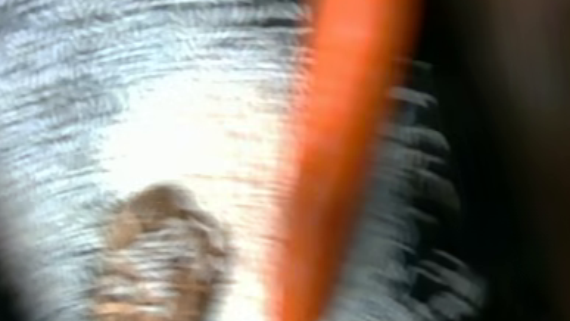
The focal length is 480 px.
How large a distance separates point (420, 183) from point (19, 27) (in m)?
0.147

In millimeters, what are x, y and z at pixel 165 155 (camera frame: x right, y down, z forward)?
(-41, -2, 170)

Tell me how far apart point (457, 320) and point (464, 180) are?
0.055 meters

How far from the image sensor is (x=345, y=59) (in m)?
0.141

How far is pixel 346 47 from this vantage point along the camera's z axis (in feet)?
0.460

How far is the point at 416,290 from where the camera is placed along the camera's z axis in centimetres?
17.6

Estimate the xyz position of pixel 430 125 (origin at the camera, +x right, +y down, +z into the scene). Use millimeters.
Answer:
(52, -12, 169)

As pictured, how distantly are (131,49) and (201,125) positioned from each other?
0.034 m

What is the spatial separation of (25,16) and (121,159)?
5.6 centimetres

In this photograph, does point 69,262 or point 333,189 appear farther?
point 69,262

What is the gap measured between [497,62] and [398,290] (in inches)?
3.59

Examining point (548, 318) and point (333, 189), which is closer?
point (333, 189)

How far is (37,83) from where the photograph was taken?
6.66 inches

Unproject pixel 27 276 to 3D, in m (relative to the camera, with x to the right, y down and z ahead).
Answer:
(-0.093, 0.042, 0.177)

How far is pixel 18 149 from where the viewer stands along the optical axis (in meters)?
0.172

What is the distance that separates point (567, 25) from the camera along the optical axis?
0.547ft

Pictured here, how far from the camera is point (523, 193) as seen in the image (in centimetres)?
17.2

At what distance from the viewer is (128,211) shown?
167 millimetres

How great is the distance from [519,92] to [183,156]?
0.403 feet

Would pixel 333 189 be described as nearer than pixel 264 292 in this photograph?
Yes

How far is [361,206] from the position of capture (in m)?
0.171
